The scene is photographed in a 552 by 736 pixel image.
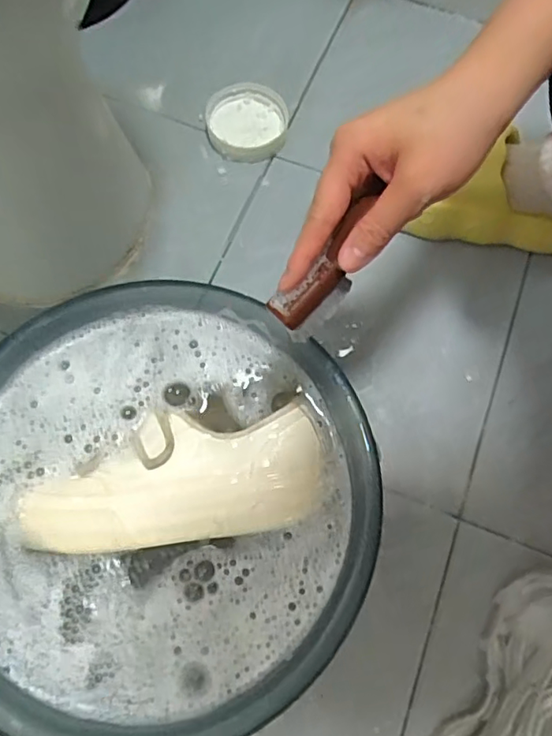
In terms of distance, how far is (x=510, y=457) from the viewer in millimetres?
529

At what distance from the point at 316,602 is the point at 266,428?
12.2cm

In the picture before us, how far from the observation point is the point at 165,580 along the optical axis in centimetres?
39.7

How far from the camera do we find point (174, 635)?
385 mm

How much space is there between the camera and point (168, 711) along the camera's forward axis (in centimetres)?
36.9

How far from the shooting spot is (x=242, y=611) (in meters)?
0.39

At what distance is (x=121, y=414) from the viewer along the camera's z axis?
1.421 ft

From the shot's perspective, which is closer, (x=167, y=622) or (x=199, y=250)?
(x=167, y=622)

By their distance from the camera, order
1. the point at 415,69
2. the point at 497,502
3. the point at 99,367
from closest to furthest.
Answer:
1. the point at 99,367
2. the point at 497,502
3. the point at 415,69

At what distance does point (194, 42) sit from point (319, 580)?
2.085ft

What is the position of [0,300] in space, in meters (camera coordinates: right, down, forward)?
(-0.272, -0.068, 0.560)

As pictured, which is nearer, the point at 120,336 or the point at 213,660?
the point at 213,660

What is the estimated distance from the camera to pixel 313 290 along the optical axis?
333mm

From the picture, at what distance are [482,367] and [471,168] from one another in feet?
0.95

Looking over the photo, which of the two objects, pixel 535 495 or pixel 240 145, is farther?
pixel 240 145

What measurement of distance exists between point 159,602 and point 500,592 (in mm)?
278

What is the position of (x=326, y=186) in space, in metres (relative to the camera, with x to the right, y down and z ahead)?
(0.028, -0.101, 0.309)

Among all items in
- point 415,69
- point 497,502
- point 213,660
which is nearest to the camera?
point 213,660

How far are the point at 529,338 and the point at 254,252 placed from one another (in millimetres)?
293

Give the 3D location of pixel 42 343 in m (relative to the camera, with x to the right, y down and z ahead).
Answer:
(-0.180, -0.020, 0.441)

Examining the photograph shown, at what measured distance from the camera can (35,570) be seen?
15.62 inches

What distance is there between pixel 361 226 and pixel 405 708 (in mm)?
378

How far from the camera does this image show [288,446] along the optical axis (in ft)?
1.38
